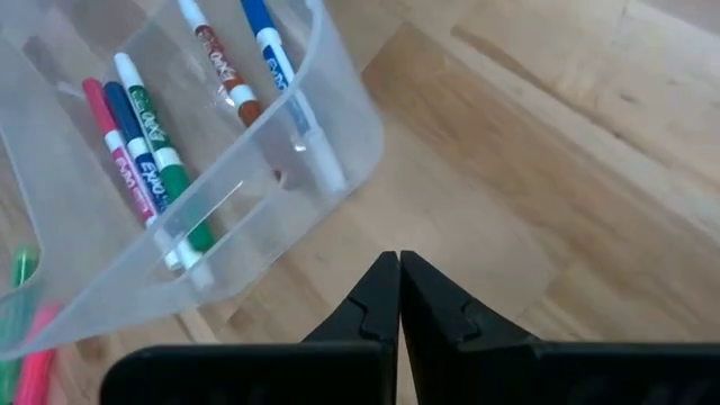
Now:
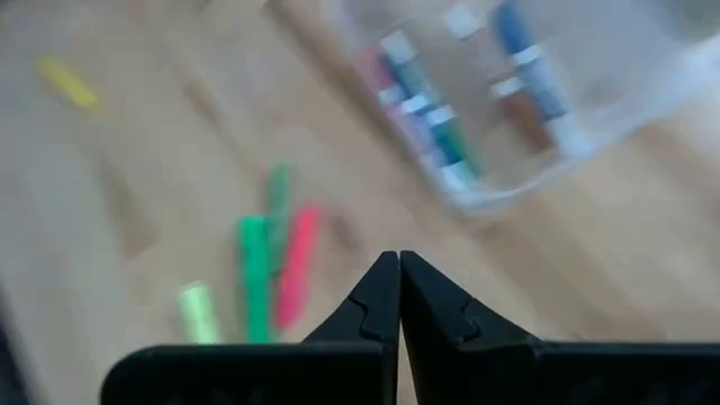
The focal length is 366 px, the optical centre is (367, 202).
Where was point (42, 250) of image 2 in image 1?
out of view
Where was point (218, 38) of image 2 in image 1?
out of view
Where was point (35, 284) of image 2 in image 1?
out of view
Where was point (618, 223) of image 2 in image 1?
hidden
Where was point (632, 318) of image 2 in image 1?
out of view
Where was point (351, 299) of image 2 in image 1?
on the gripper
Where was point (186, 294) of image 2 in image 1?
out of view
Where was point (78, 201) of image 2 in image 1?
out of view
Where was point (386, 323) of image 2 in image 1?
on the gripper
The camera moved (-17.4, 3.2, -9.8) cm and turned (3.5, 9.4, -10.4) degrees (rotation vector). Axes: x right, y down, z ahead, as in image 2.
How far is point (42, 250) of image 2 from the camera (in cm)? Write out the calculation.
Match in image 1: out of view, so can't triangulate
Estimated depth ≈ 29.5 cm
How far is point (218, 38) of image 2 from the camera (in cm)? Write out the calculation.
Match in image 1: out of view, so can't triangulate
Estimated depth ≈ 33.0 cm
